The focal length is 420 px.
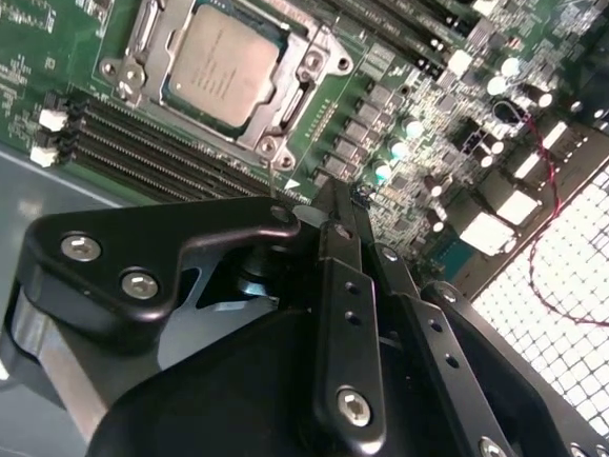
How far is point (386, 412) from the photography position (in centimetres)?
7.2

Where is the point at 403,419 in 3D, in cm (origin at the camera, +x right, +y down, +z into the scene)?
(1.7, 3.4, 7.2)

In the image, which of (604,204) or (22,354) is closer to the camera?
(22,354)

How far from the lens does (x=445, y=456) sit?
0.066 metres

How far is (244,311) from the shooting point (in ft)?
0.348

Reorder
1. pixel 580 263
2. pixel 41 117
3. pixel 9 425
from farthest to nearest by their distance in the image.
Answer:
pixel 41 117
pixel 580 263
pixel 9 425

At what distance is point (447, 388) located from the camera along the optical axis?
0.074m

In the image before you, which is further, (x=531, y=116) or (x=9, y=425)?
(x=531, y=116)

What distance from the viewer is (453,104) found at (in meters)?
0.202

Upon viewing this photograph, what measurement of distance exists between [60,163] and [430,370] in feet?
0.690

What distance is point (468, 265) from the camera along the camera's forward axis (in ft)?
0.756

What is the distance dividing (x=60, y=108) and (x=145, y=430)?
7.18 inches

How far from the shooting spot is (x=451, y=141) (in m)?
0.212

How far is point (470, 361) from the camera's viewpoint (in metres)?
0.099

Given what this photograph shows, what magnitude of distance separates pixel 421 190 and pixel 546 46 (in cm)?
8.7

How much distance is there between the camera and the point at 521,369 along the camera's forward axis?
0.309ft

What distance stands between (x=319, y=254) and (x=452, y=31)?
0.128 meters

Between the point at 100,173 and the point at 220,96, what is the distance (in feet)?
0.266

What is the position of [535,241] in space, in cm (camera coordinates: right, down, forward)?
(11.1, 0.6, 19.6)

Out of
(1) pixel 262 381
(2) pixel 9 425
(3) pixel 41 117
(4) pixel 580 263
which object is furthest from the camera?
(3) pixel 41 117

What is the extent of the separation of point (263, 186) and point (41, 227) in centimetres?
15.6

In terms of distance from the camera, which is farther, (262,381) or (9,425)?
(9,425)

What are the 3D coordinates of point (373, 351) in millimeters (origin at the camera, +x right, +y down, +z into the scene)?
(13, 22, 76)
